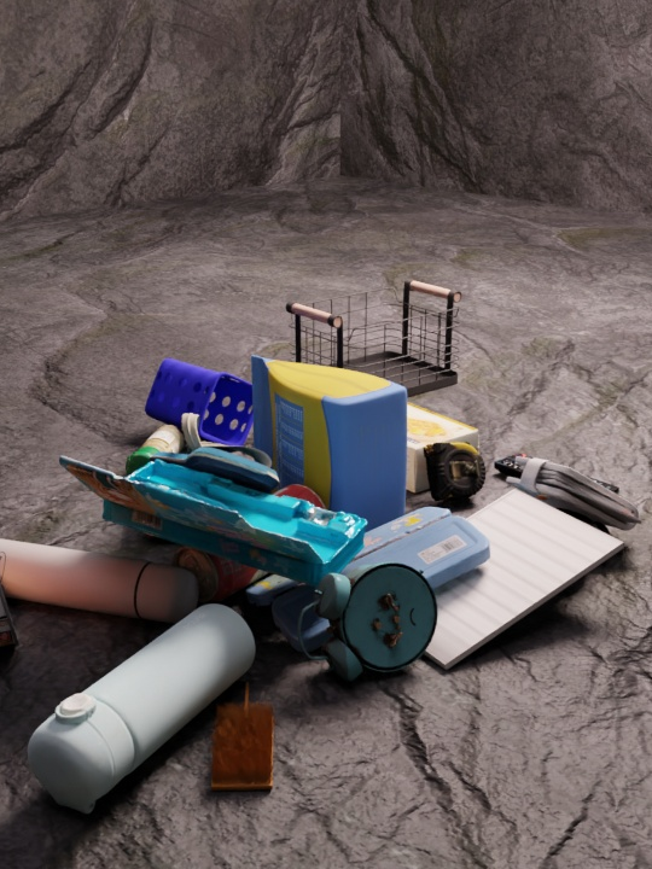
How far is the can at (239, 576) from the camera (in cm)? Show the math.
Edge pixels: (195, 578), (320, 503)
Real size across the line of sight ≈ 14.0 cm
Size in the image = √((320 - 195)² + (578 - 503)²) = 146 px
Focal length ≈ 1110 px
Distance from the camera = focal length · real size / size in the image = 1110 · 14.0 / 146 = 106.4 cm
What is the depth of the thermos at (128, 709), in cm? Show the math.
Edge pixels: (42, 786), (237, 611)
Real size across the line of sight ≈ 19.3 cm
Size in the image = √((237 - 42)² + (786 - 611)²) = 262 px
Distance from the camera = focal length · real size / size in the image = 1110 · 19.3 / 262 = 81.8 cm
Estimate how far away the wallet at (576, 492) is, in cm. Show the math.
Edge pixels: (496, 460), (640, 523)
Real size across the line of sight ≈ 15.9 cm
Size in the image = √((640 - 496)² + (523 - 460)²) = 157 px
Distance from the camera = focal length · real size / size in the image = 1110 · 15.9 / 157 = 112.4 cm
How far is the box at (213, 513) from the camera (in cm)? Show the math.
Edge pixels: (59, 459), (362, 546)
Real size across the line of sight ≈ 27.1 cm
Size in the image = √((362 - 59)² + (546 - 459)²) = 315 px
Distance from the camera = focal length · real size / size in the image = 1110 · 27.1 / 315 = 95.5 cm
